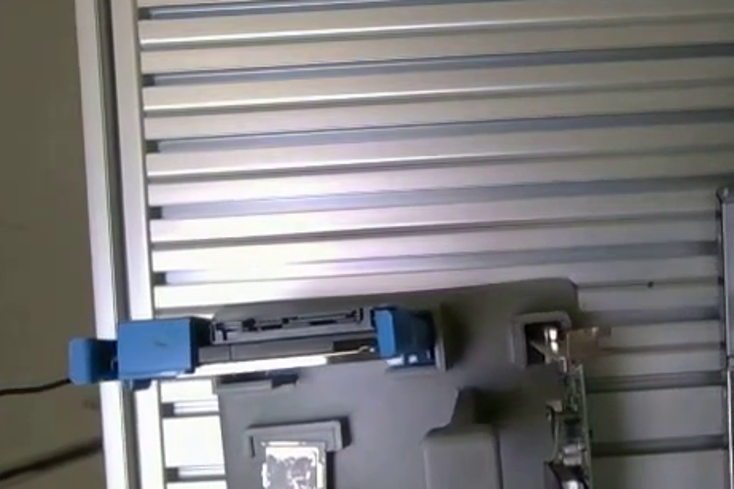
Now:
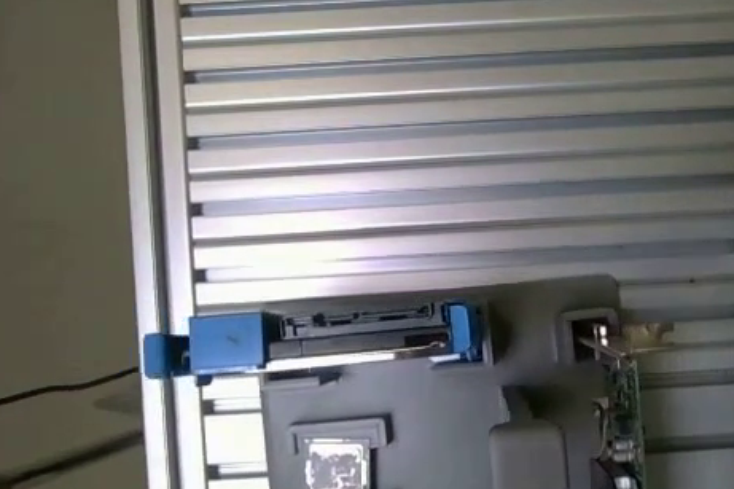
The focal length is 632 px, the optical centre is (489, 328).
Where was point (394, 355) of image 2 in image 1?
[326, 360]
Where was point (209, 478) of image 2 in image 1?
[168, 481]
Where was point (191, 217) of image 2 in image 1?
[150, 220]
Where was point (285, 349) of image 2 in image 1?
[215, 354]
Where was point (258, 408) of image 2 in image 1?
[216, 411]
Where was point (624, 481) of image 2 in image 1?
[573, 485]
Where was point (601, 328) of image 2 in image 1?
[551, 332]
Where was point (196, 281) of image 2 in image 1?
[155, 284]
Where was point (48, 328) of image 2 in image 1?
[35, 329]
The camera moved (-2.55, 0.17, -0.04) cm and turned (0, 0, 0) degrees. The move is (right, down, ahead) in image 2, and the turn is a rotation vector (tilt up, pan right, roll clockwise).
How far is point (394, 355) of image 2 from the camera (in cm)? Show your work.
Same point in image 1: (326, 360)
Lens distortion: small
Corrected for the turn = (326, 360) rotated by (0, 0, 0) degrees = (326, 360)
Parallax in x = 326 - 394 = -68 px
Pixels from centre = 326 - 489 = -163 px
Depth = (focal length * move right - pixels from centre * move ahead) / parallax = (632 * (-2.55) - (-163) * (-0.04)) / (-68) = (-1611.6 - 6.52) / (-68) = -1618.12 / (-68) = 23.8 cm
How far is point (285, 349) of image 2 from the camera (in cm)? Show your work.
Same point in image 1: (215, 354)
Lens distortion: small
Corrected for the turn = (215, 354) rotated by (0, 0, 0) degrees = (215, 354)
Parallax in x = 215 - 285 = -70 px
Pixels from centre = 215 - 489 = -274 px
Depth = (focal length * move right - pixels from centre * move ahead) / parallax = (632 * (-2.55) - (-274) * (-0.04)) / (-70) = (-1611.6 - 10.96) / (-70) = -1622.56 / (-70) = 23.2 cm
